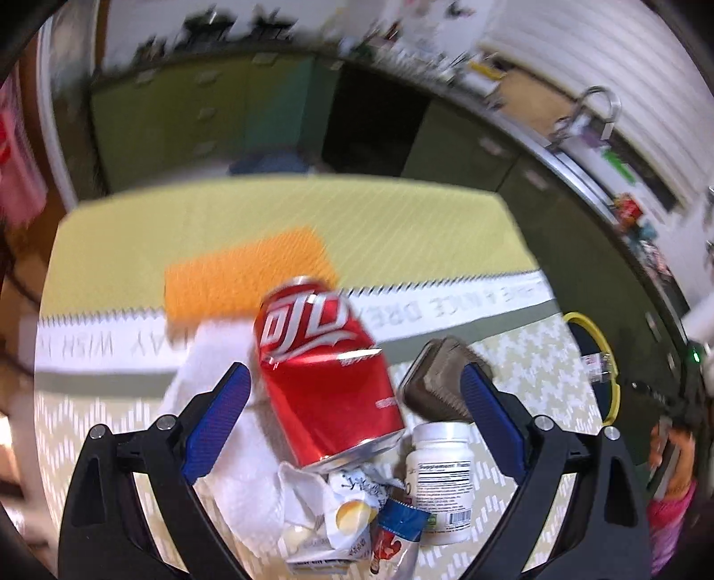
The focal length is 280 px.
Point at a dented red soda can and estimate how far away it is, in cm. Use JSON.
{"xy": [325, 379], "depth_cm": 13.9}
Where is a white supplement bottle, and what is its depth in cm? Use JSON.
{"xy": [442, 473], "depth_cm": 13.2}
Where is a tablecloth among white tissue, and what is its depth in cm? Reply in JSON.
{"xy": [214, 357], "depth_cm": 17.1}
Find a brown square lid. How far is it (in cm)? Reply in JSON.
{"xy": [442, 384], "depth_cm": 18.5}
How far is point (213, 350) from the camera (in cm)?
17.4
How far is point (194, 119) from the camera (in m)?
1.053
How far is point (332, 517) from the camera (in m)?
0.109
